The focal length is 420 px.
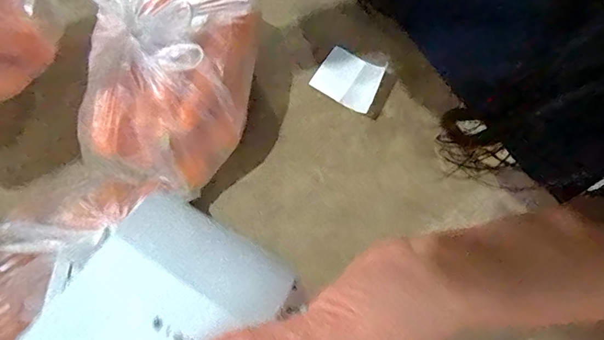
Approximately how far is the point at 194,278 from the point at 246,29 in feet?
1.290

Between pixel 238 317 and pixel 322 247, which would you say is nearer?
pixel 238 317

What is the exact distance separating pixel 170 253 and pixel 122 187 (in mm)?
362

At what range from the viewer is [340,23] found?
595 millimetres

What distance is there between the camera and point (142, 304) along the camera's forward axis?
0.155m

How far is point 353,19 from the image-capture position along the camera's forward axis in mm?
592

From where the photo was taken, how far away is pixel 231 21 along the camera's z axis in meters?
0.482

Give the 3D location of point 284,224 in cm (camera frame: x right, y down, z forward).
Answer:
(-2.2, 6.8, 52.1)

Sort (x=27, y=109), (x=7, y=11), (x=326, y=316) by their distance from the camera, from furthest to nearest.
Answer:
1. (x=27, y=109)
2. (x=7, y=11)
3. (x=326, y=316)

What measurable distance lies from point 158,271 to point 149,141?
0.337 m

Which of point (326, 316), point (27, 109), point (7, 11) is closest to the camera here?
point (326, 316)

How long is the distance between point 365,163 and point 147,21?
311 mm

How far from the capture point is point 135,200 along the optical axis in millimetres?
479

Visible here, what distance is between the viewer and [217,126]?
484mm

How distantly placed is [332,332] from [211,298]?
1.93 inches

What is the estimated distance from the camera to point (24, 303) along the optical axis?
40.0cm

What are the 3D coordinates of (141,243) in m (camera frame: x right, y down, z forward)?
(-0.063, 0.028, 0.161)

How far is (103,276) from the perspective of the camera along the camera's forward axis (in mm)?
152

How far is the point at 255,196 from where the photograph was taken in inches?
20.98

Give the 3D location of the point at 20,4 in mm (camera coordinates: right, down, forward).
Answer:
(-300, -176, 442)

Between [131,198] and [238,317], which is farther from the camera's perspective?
[131,198]

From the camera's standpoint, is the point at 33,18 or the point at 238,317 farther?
the point at 33,18
